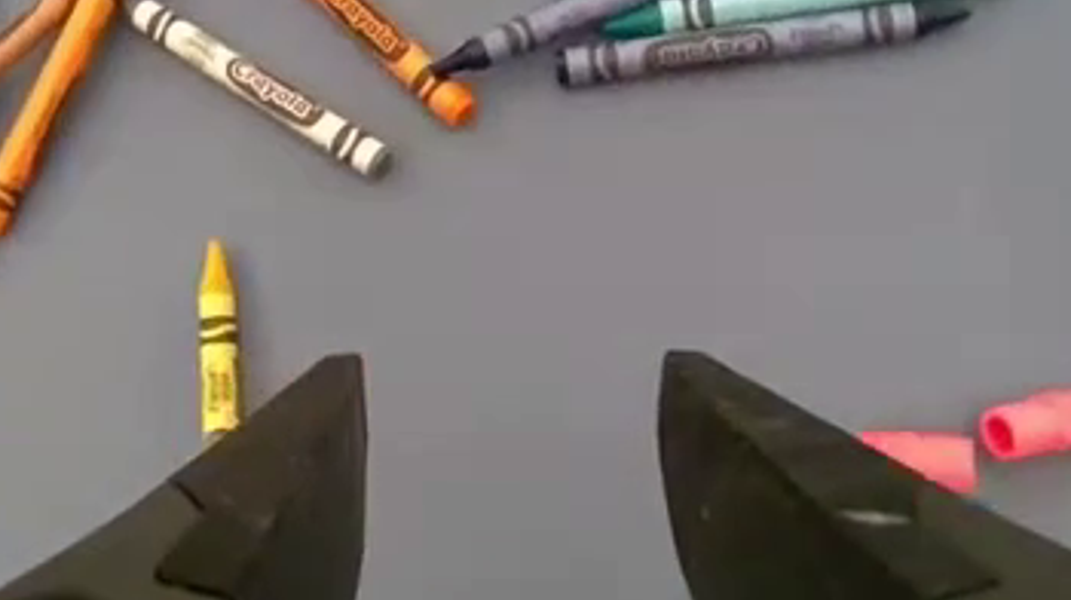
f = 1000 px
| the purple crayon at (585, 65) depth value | 22.7 centimeters. |
